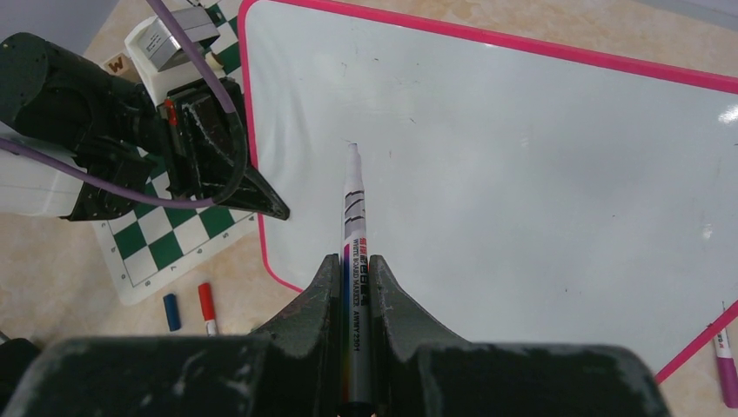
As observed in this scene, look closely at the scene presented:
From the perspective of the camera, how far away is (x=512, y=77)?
20.8 cm

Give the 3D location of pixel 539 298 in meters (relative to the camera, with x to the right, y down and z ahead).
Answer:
(0.131, 0.068, 0.290)

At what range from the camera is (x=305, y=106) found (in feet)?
0.877

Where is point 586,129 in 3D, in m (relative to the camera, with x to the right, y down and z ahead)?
(0.122, -0.046, 0.210)

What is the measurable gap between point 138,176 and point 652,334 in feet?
1.484

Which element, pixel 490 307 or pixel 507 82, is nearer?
pixel 507 82

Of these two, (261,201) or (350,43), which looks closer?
(350,43)

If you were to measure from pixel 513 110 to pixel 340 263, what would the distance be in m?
0.150

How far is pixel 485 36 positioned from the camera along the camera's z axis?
199 mm

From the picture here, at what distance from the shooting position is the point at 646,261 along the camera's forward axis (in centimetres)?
24.1

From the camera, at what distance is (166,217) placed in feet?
1.514

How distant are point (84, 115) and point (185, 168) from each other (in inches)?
3.37

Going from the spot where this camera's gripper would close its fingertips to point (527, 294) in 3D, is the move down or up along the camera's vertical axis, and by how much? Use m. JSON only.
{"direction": "down", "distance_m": 0.044}

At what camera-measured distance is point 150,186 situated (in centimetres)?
47.3

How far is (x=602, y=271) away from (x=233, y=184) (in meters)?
0.274

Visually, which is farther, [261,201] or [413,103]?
[261,201]

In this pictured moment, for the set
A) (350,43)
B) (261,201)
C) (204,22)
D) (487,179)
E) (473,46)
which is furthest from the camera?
(261,201)

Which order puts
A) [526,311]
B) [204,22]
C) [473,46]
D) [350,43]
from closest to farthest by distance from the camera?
[473,46] → [350,43] → [204,22] → [526,311]

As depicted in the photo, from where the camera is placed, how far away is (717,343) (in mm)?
340

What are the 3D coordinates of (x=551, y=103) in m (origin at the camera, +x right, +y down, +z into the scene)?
(0.101, -0.060, 0.209)

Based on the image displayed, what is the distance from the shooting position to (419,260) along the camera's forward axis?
0.313 m

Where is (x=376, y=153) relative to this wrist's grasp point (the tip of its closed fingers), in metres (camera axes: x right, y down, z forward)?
(0.009, -0.062, 0.120)

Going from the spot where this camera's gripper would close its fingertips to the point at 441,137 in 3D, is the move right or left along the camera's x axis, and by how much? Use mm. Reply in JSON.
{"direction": "right", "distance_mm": 51}

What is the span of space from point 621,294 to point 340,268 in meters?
0.234

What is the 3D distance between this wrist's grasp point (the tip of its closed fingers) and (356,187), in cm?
3.4

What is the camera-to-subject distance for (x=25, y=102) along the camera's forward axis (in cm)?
26.4

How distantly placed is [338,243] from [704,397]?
1.181 ft
